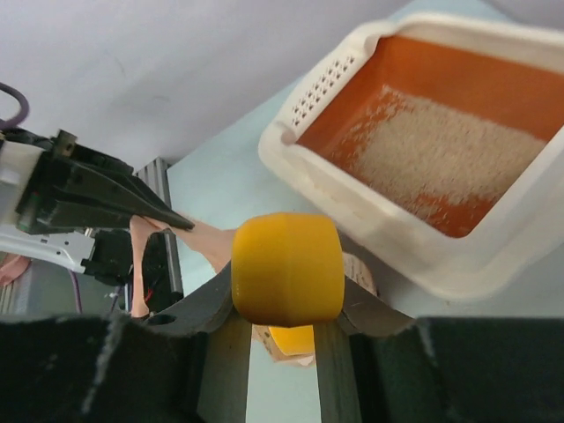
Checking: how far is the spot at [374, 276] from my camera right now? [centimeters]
48
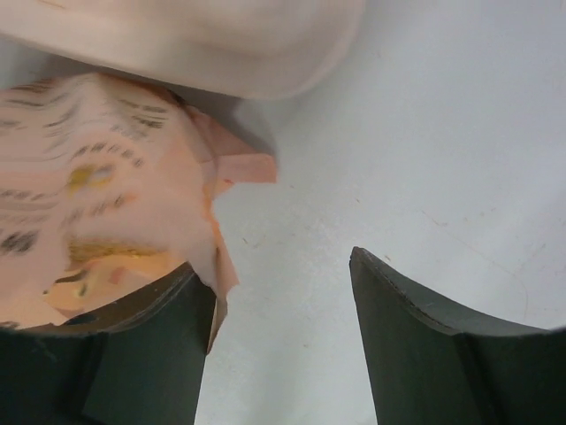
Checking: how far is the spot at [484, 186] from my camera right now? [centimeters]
31
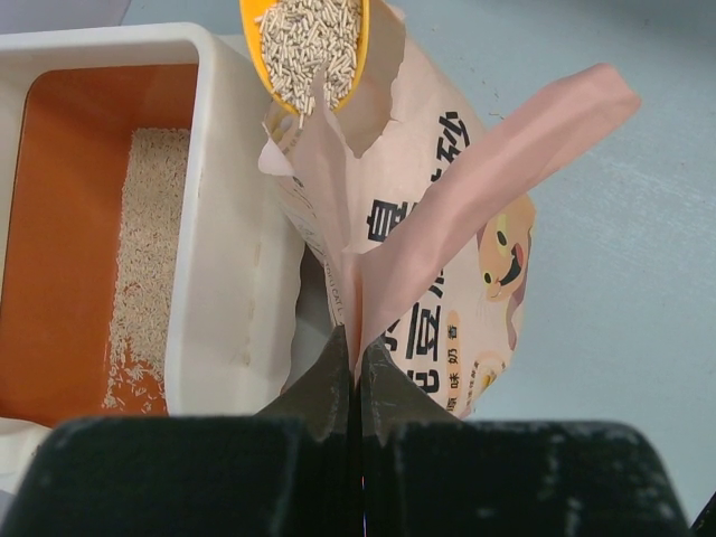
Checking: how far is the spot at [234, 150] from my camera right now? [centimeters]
27
